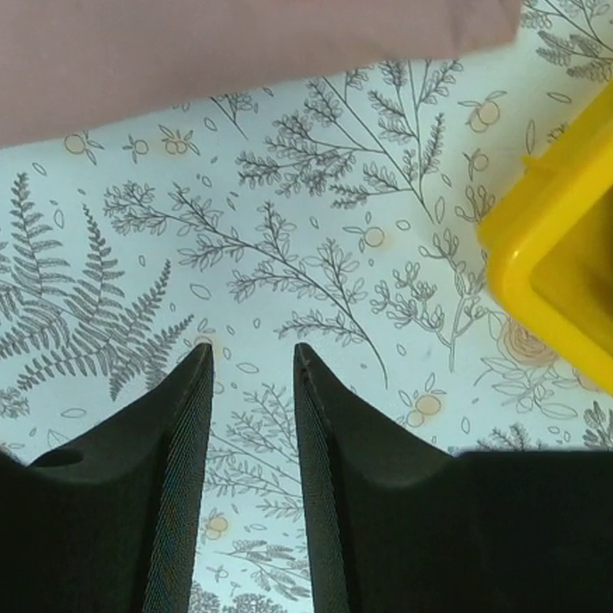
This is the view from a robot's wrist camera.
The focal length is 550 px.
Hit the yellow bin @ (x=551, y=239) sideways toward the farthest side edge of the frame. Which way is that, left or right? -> left
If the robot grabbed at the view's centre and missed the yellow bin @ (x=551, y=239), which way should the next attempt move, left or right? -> right
